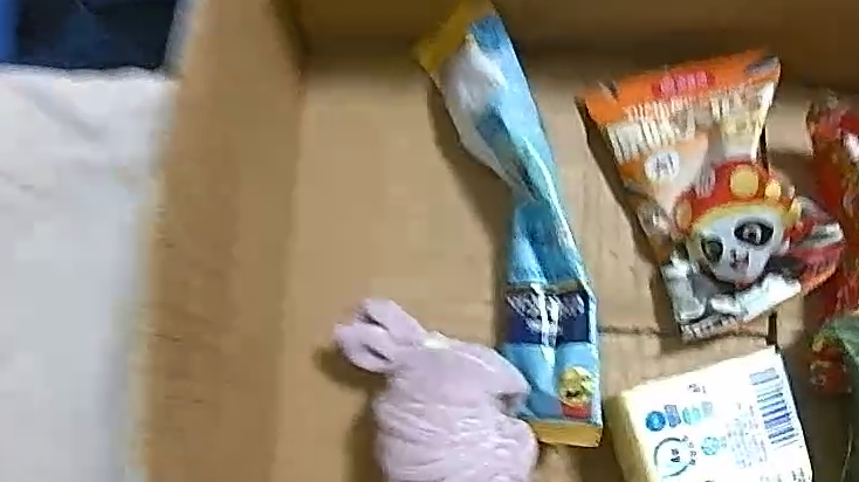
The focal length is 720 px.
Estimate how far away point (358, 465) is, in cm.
26.0
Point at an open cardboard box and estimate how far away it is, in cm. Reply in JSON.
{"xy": [236, 184], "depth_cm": 22.2}
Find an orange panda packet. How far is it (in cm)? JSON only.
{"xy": [715, 184], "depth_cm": 25.0}
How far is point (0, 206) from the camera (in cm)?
28.1
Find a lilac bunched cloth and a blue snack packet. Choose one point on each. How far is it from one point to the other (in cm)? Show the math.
Lilac bunched cloth: pixel (452, 479), depth ≈ 21.8 cm
Blue snack packet: pixel (534, 231), depth ≈ 25.8 cm
Difference in the image plane ≈ 8.6 cm
Depth difference = 25.8 - 21.8 = 4.0 cm
Straight-line distance = √(difference in the image plane² + depth difference²) = √(8.6² + 4.0²) = 9.5 cm
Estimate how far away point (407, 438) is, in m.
0.223
